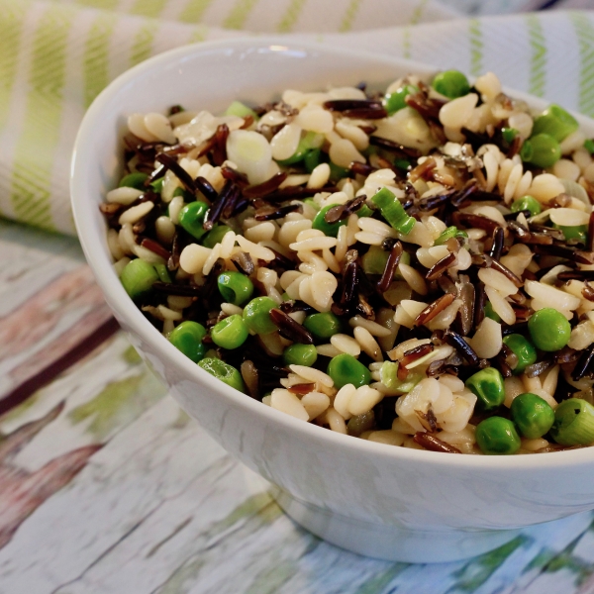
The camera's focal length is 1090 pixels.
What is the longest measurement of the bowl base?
About 5.3 centimeters
